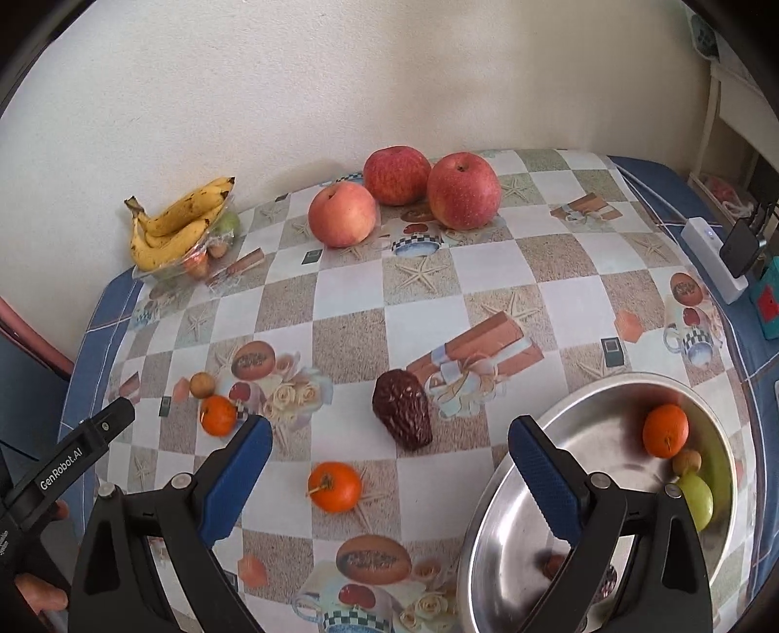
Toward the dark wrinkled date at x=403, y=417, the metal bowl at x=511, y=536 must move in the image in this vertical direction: up.
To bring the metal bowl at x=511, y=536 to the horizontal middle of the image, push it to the left.
